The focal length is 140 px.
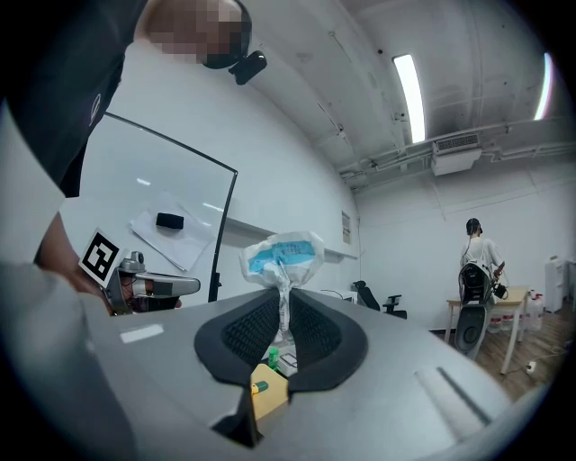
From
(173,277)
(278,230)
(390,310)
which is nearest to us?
(173,277)

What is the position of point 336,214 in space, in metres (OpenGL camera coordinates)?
(0.755, 0.201, -2.053)

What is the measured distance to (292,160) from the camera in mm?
1460

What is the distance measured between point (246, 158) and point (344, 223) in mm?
1879

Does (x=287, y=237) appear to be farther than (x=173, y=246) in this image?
No

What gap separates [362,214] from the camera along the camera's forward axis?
2.846 m

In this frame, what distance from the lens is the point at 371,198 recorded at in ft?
9.072

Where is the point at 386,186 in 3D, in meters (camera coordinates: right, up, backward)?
(2.176, 0.899, -2.555)

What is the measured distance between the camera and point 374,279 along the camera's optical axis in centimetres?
231.0

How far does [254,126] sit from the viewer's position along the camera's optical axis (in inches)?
44.63

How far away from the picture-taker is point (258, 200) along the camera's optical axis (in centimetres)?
104.0

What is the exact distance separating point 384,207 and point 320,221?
187.2 centimetres

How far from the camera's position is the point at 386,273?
7.197 feet

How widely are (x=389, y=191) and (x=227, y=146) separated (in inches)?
122.06

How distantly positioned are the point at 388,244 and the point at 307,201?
2.016m

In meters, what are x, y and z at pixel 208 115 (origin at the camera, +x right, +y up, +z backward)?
(-0.623, 0.880, -0.800)

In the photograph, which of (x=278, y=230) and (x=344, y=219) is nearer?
(x=278, y=230)

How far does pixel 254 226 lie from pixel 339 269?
178.1cm

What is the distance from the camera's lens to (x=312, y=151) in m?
1.905

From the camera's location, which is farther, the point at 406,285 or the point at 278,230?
the point at 406,285

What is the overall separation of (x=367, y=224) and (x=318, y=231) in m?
1.773

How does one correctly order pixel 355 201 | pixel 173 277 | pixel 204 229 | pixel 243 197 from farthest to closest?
pixel 355 201, pixel 243 197, pixel 204 229, pixel 173 277

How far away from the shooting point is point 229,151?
91.0 cm
